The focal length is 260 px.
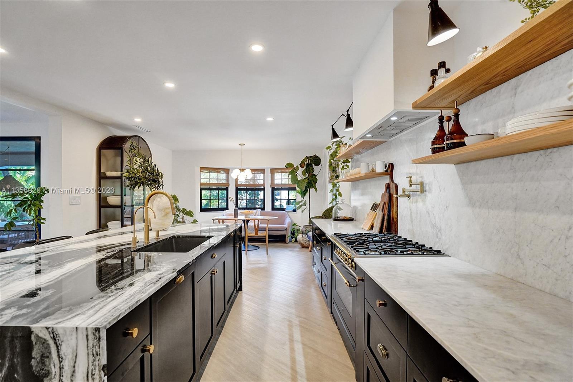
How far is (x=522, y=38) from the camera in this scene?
875 millimetres

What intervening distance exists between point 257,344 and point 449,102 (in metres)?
2.31

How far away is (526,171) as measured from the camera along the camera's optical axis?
1152mm

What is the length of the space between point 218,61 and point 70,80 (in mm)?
1719

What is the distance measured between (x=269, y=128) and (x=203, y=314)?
3715 mm

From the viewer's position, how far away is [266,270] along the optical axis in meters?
4.33

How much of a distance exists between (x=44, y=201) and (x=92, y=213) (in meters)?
0.65

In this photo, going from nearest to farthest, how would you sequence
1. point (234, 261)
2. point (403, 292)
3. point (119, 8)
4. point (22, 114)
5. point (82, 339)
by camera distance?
1. point (82, 339)
2. point (403, 292)
3. point (119, 8)
4. point (234, 261)
5. point (22, 114)

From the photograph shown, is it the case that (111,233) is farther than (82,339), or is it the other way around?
(111,233)

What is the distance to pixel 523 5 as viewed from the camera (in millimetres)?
1066

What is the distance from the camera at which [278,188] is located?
303 inches

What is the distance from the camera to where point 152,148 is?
6230 millimetres

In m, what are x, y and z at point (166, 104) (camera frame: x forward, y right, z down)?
(3.50, -1.62, -1.17)

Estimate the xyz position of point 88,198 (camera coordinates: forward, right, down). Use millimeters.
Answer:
(4172, -3190, 118)

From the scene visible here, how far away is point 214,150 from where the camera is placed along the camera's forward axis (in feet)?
24.4

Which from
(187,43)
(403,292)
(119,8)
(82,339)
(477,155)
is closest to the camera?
(82,339)

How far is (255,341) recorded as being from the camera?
227cm

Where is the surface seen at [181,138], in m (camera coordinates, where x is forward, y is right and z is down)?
(5.80, -2.34, -1.17)

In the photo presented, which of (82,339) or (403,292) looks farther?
(403,292)

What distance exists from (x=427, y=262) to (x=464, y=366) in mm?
959

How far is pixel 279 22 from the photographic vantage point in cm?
183

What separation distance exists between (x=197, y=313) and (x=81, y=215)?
11.7 ft

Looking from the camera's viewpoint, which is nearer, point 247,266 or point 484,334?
point 484,334
